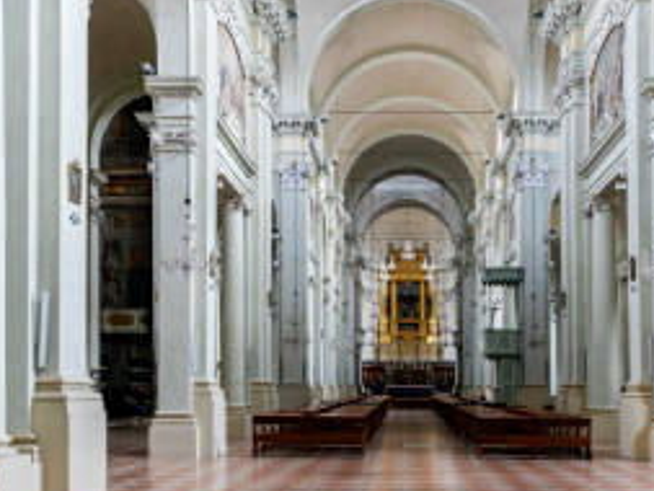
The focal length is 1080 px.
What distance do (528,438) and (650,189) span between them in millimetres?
3914

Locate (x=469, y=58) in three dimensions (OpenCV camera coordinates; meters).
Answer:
(4.30, -5.67, 32.42)

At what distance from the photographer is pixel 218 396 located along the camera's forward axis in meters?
15.3

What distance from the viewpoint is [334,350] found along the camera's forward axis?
1711 inches

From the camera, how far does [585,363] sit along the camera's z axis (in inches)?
784

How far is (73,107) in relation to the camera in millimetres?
9062

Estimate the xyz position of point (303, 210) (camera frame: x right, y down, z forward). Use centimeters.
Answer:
(-59, -95, 2968)

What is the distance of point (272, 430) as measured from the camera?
16470 millimetres

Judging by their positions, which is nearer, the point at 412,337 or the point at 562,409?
the point at 562,409

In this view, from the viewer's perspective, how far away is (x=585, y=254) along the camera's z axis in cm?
1942

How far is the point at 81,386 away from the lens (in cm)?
903

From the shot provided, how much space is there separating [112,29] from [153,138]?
9229 mm

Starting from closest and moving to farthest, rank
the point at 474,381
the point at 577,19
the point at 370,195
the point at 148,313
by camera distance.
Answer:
the point at 577,19
the point at 148,313
the point at 474,381
the point at 370,195

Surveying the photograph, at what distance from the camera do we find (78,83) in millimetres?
9213

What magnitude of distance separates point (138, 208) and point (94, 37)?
6.89 metres

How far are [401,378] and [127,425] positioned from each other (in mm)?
32365

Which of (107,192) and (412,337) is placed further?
(412,337)

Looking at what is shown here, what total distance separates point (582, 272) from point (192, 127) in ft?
27.1

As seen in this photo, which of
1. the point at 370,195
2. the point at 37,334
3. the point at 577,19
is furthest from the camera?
the point at 370,195

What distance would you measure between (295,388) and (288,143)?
642 cm

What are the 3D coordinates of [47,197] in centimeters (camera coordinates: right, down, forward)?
(-213, -38, 874)

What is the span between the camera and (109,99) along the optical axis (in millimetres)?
26072

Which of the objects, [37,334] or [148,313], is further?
[148,313]
